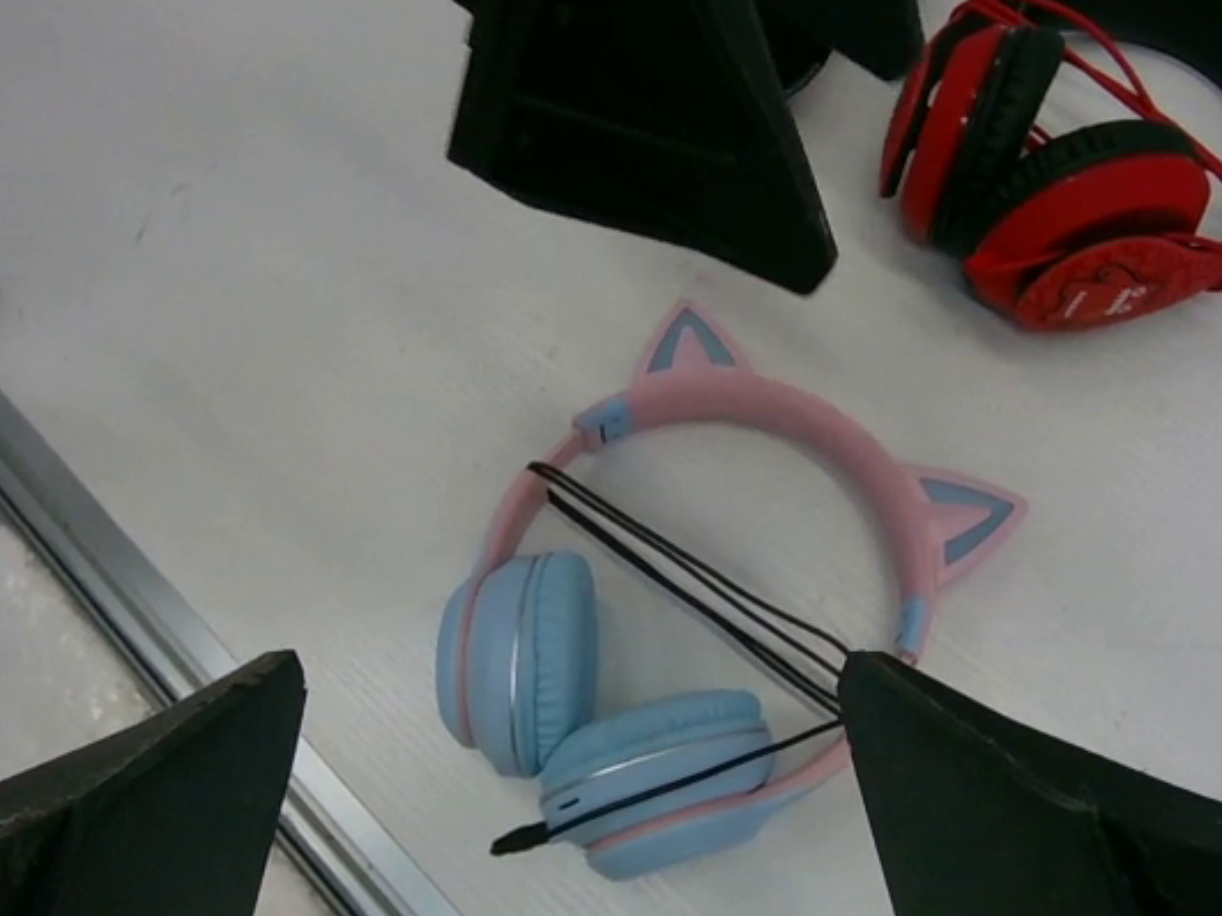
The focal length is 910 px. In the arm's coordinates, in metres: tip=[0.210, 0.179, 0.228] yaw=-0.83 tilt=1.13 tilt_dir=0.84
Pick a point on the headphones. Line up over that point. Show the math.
Headphones: at (1068, 229)
Going straight down, the gripper lands at: (674, 713)
Offset right in the image ≈ 0.150 m
Offset up in the image ≈ 0.168 m
Image right, in the arm's axes = (cos(yaw), sin(yaw)) = (cos(-0.83), sin(-0.83)) = (0.675, -0.738)
Image up, in the arm's axes = (-sin(yaw), cos(yaw)) = (0.738, 0.675)
Move = offset right * image right + offset up * image up = 0.150 * (0.675, -0.738) + 0.168 * (0.738, 0.675) = (0.225, 0.003) m
Goal = tip + move = (0.210, 0.179) + (0.225, 0.003) = (0.435, 0.182) m
Length of the move = sqrt(0.225^2 + 0.003^2) = 0.225 m
Lined up to begin with (within 0.02 m)? 0.225 >= 0.02, so no
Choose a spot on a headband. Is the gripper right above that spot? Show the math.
Headband: at (942, 521)
Going straight down, the gripper lands at: (674, 713)
Offset right in the image ≈ 0.108 m
Offset up in the image ≈ 0.080 m
Image right, in the arm's axes = (cos(yaw), sin(yaw)) = (cos(-0.83), sin(-0.83)) = (0.675, -0.738)
Image up, in the arm's axes = (-sin(yaw), cos(yaw)) = (0.738, 0.675)
Move = offset right * image right + offset up * image up = 0.108 * (0.675, -0.738) + 0.080 * (0.738, 0.675) = (0.132, -0.026) m
Goal = tip + move = (0.210, 0.179) + (0.132, -0.026) = (0.342, 0.153) m
Length of the move = sqrt(0.132^2 + (-0.026)^2) = 0.135 m
Lined up (within 0.02 m)? 0.135 >= 0.02, so no
